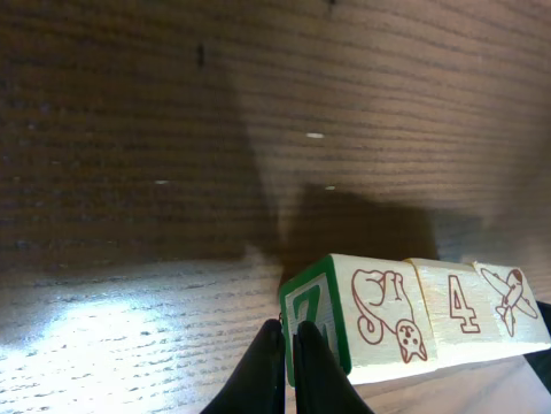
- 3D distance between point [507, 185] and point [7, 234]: 17.8 cm
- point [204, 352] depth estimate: 11.5 cm
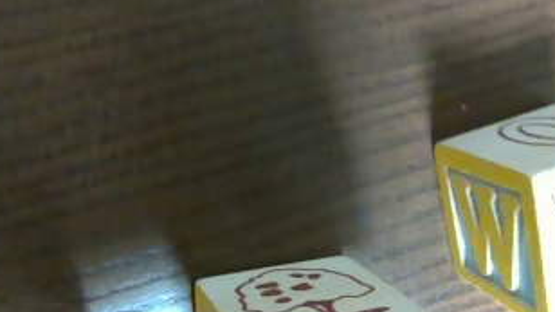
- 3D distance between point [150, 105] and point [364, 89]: 3.9 cm
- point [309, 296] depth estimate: 9.8 cm
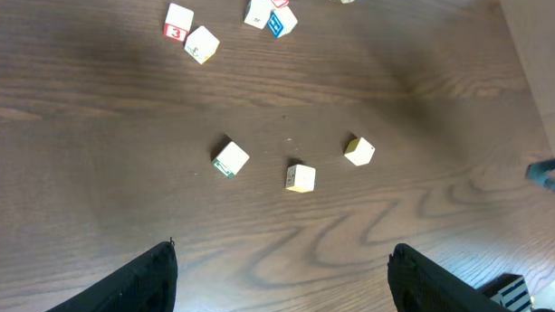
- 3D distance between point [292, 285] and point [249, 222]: 10.3 cm
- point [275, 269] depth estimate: 38.5 cm
